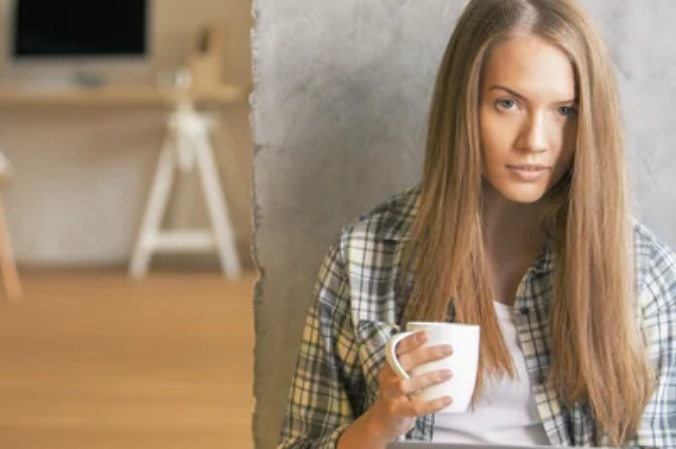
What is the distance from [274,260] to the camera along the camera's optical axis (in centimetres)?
157

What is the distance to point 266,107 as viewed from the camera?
61.1 inches

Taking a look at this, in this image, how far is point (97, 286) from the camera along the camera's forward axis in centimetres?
578

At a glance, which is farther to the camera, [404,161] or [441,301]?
[404,161]

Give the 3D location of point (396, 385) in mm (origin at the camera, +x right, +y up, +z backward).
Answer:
(51, -141, -1087)

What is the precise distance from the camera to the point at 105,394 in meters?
3.35

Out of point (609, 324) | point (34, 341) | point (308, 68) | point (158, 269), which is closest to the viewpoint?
point (609, 324)

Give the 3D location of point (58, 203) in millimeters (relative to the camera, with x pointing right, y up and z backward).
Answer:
(-1490, 112, -6670)

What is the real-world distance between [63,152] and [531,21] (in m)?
5.69

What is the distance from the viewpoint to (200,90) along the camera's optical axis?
19.8ft

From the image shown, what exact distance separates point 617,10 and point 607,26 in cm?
2

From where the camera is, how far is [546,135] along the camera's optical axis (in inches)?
48.2

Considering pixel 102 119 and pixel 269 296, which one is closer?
pixel 269 296

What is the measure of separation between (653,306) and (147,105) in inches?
216

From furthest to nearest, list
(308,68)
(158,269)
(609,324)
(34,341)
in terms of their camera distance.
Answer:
1. (158,269)
2. (34,341)
3. (308,68)
4. (609,324)

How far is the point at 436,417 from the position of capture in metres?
1.27

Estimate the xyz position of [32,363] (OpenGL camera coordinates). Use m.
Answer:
(-0.92, -0.42, -3.77)

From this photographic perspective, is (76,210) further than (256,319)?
Yes

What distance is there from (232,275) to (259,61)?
467 cm

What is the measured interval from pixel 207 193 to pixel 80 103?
0.84 metres

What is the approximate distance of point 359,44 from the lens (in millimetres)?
1533

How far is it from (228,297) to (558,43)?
14.0 ft

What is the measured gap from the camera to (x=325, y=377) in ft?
4.45
